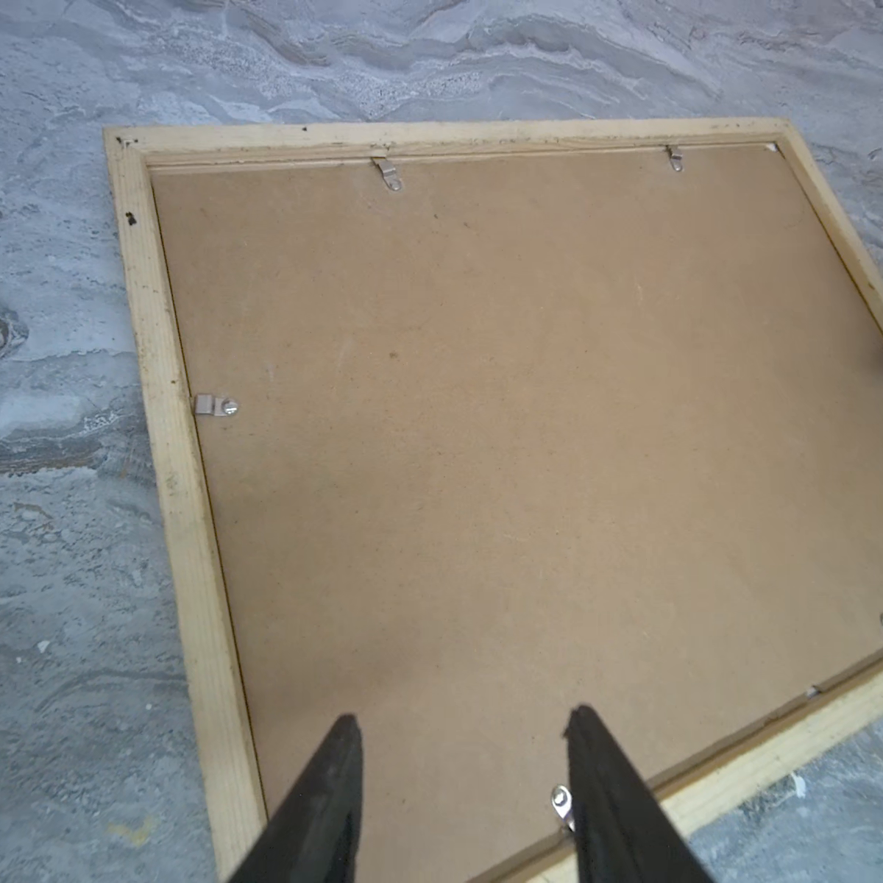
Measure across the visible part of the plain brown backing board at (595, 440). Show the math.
True size ≈ 30.6 cm
Edges: (543, 155), (656, 773)
Size in the image = √((656 - 543)² + (773 - 155)²) = 628 px
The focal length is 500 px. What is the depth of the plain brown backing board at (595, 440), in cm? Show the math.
Distance from the camera = focal length × true size / size in the image = 500 × 30.6 / 628 = 24.4 cm
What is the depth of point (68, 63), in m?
0.25
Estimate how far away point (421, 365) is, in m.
0.23
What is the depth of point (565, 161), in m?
0.30
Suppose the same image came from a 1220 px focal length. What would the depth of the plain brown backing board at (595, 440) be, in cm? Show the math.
Distance from the camera = focal length × true size / size in the image = 1220 × 30.6 / 628 = 59.4 cm
